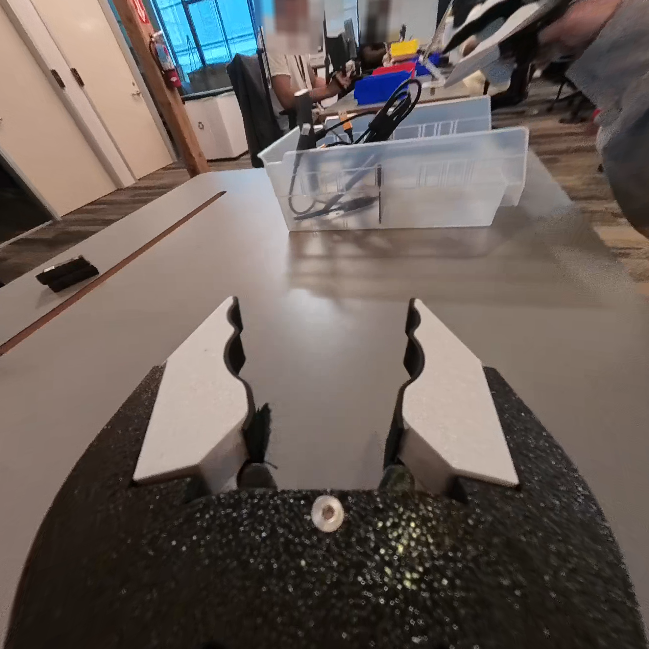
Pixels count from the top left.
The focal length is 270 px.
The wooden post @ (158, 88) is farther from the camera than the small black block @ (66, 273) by 2393 millimeters.
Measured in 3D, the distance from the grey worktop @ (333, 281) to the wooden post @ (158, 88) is 3803 millimeters.
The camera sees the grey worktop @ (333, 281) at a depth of 299 millimeters.
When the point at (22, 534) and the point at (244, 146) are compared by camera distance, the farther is the point at (244, 146).
